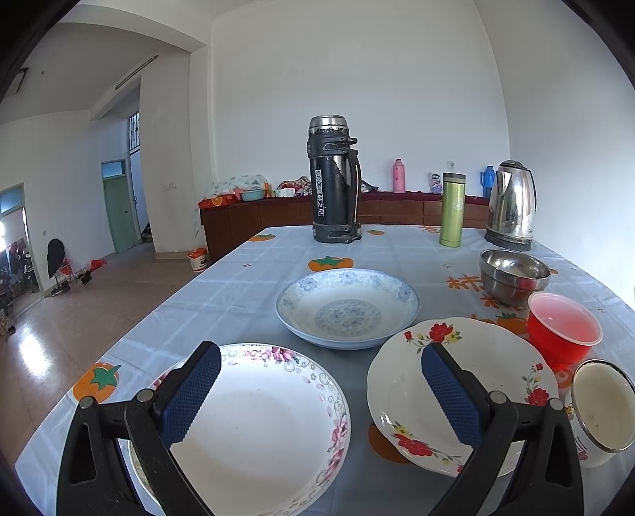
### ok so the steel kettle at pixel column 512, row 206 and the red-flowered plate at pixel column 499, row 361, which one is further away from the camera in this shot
The steel kettle

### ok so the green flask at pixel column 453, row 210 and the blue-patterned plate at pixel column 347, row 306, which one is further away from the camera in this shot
The green flask

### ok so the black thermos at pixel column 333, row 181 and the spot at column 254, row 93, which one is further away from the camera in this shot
The spot at column 254, row 93

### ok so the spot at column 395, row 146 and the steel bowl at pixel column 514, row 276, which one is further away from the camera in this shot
The spot at column 395, row 146

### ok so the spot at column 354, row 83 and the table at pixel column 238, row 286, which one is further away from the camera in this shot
The spot at column 354, row 83

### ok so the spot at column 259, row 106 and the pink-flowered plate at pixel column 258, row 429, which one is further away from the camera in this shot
The spot at column 259, row 106

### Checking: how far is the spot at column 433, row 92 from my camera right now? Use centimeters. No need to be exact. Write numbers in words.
One hundred ninety centimetres

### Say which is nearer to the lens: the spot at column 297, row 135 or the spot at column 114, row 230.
The spot at column 297, row 135

